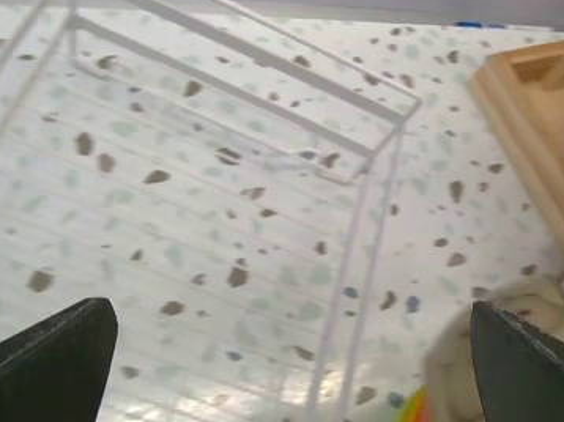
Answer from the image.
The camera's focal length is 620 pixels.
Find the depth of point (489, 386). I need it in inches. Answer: around 5.1 inches
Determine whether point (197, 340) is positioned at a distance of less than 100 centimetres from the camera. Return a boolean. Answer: true
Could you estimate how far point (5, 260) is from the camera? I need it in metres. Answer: around 0.435 metres
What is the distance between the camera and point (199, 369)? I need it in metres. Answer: around 0.441 metres
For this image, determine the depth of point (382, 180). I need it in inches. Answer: around 21.8 inches
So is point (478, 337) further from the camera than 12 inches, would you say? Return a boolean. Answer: false
